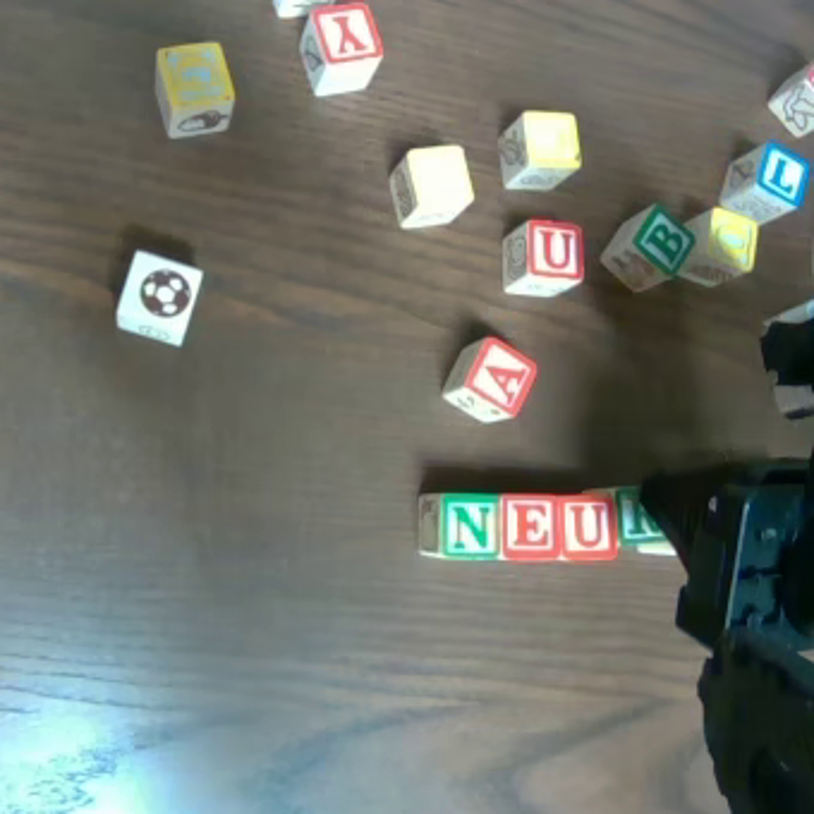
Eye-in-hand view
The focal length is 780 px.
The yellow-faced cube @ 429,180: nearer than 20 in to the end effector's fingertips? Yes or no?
Yes.
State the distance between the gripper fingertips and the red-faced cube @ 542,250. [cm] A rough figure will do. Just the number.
33
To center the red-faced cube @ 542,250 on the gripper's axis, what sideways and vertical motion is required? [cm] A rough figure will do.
11 to the right / 3 down
